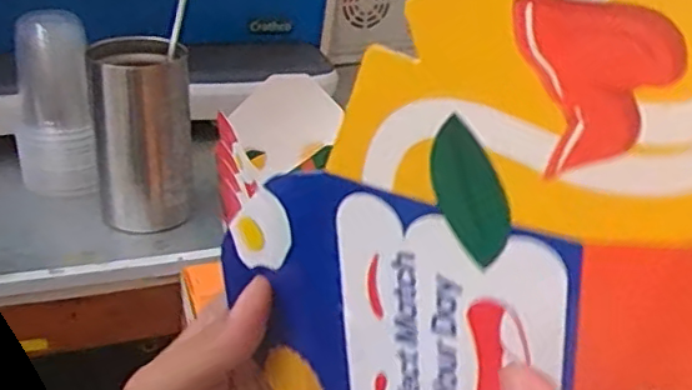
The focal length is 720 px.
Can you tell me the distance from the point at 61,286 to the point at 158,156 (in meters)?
0.136

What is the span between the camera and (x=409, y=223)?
172 mm

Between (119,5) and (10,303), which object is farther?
(119,5)

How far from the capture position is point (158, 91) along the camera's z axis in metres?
0.608

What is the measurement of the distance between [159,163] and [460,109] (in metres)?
0.525

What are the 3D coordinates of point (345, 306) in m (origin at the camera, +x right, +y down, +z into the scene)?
(0.000, 0.030, 0.195)

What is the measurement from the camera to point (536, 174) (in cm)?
15.1

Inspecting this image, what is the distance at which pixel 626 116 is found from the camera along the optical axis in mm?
142

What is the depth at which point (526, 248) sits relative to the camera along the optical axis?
0.523ft

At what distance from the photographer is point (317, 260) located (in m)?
0.198

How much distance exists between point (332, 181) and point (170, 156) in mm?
483

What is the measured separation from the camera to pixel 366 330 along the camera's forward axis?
0.635 ft

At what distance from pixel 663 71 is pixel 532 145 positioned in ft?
0.093

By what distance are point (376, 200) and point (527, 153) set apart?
0.133 ft

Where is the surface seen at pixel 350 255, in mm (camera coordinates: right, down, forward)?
(1, 16, 188)

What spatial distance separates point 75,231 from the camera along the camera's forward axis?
661 millimetres

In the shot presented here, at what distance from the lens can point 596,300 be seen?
6.50 inches

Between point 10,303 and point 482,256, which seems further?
point 10,303

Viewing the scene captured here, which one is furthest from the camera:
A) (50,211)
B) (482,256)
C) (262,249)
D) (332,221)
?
(50,211)

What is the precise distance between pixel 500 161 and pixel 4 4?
88.3cm

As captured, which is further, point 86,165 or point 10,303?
point 86,165

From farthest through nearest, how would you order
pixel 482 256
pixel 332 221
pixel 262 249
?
pixel 262 249 > pixel 332 221 > pixel 482 256

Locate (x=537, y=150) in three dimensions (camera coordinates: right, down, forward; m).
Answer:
(0.040, -0.009, 0.149)
